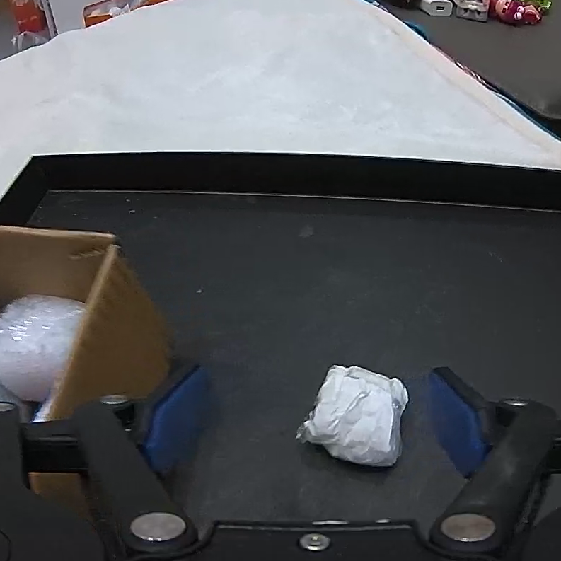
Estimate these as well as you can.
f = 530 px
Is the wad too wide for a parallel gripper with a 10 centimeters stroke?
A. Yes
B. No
B

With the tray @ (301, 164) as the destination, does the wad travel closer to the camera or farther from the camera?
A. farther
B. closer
A

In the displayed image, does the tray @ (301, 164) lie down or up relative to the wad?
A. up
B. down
A

